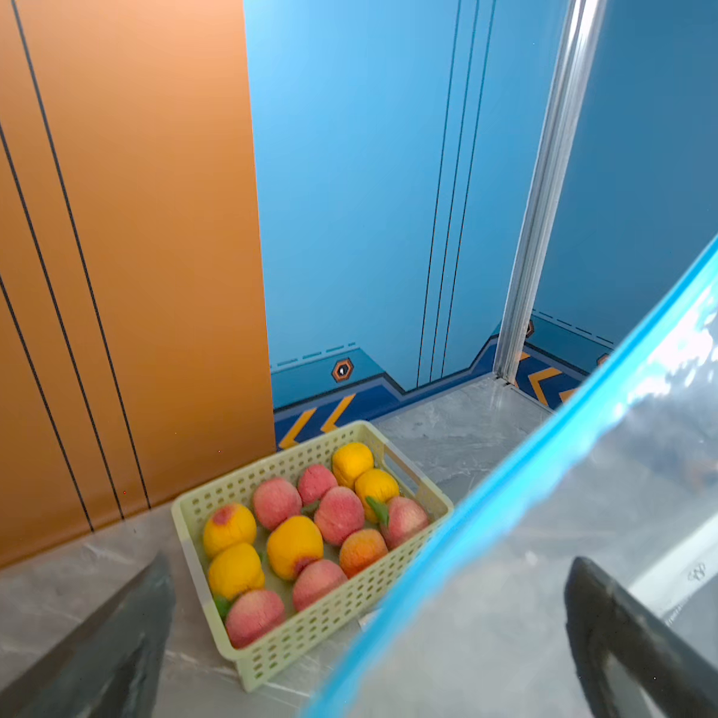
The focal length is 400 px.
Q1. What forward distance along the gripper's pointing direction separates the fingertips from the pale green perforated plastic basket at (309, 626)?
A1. 18.7 cm

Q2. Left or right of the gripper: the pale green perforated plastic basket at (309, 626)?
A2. Left

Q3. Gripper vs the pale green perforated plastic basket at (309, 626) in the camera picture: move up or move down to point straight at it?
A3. Down

